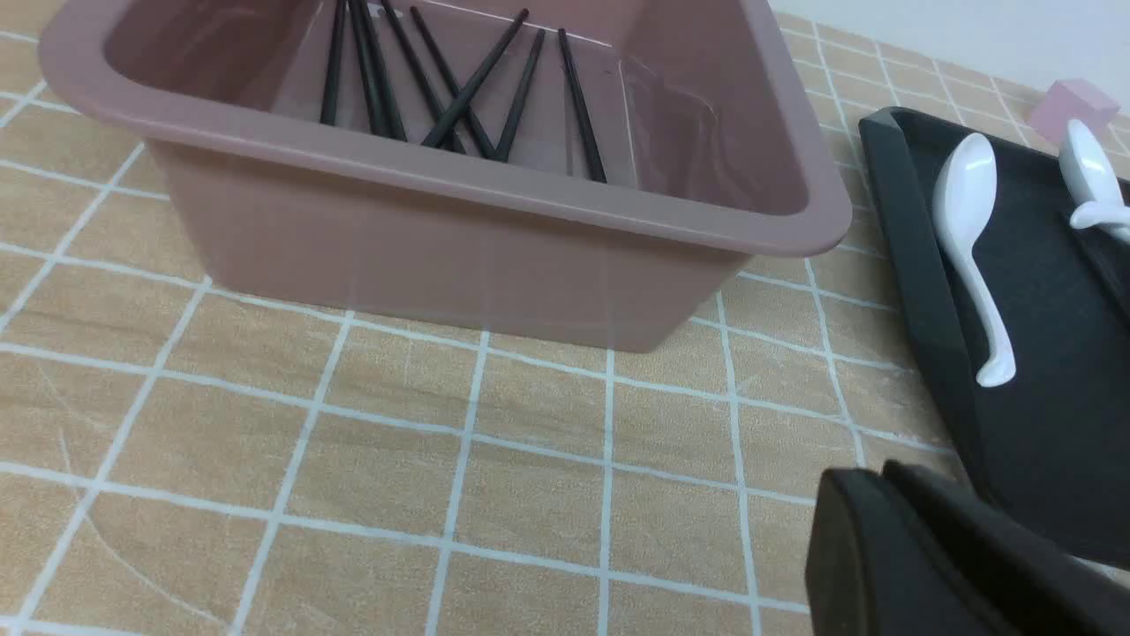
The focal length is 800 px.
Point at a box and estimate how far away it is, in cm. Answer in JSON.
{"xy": [440, 256], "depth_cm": 24.6}
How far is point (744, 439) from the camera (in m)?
0.290
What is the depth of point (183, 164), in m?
0.211
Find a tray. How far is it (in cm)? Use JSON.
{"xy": [918, 291], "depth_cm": 33.6}
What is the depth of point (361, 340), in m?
0.273
